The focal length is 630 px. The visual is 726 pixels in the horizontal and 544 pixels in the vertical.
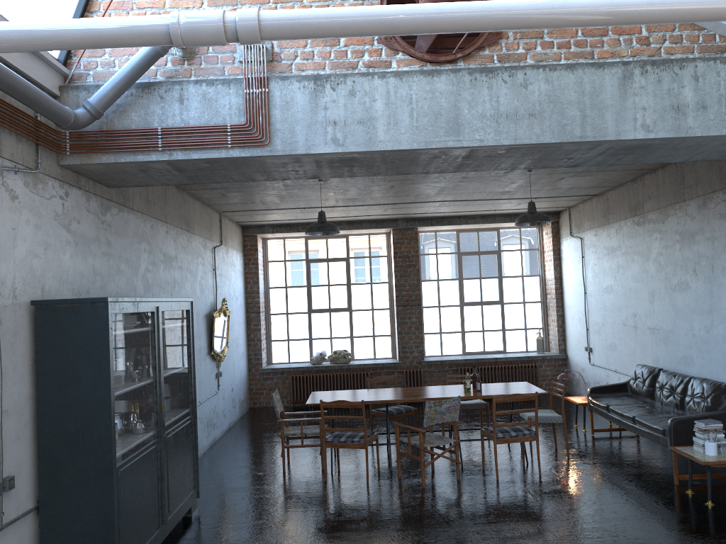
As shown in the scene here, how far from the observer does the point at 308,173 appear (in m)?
6.02

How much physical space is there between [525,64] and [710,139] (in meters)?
1.71

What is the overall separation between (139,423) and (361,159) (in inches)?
116

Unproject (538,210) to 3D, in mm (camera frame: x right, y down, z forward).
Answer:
(3693, -1291, 13231)

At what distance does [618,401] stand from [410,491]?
3558 mm

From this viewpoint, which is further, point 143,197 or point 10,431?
point 143,197

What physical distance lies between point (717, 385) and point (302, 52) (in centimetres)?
587

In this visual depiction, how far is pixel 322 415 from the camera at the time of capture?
7.69 m

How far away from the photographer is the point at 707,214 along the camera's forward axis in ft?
25.6

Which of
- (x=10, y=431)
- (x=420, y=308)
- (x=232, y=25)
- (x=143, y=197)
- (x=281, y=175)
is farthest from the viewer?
(x=420, y=308)

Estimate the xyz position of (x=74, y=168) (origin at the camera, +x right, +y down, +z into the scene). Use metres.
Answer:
(-2.47, -0.89, 5.39)

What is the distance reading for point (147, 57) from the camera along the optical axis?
5.04m

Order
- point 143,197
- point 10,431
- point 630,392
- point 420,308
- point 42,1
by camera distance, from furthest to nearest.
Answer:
1. point 420,308
2. point 630,392
3. point 143,197
4. point 42,1
5. point 10,431

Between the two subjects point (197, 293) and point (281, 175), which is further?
point (197, 293)

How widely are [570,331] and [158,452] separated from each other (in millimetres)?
9714

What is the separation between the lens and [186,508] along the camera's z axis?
6.43 m

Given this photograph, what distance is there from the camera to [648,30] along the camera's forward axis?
17.7 feet

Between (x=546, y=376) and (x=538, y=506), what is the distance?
7386 millimetres

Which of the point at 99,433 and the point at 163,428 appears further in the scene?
the point at 163,428

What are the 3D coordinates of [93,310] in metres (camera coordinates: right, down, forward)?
(-1.99, 0.29, 4.64)

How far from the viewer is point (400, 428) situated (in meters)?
10.5

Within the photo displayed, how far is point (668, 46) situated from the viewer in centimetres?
539

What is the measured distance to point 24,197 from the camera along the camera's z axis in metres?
4.68
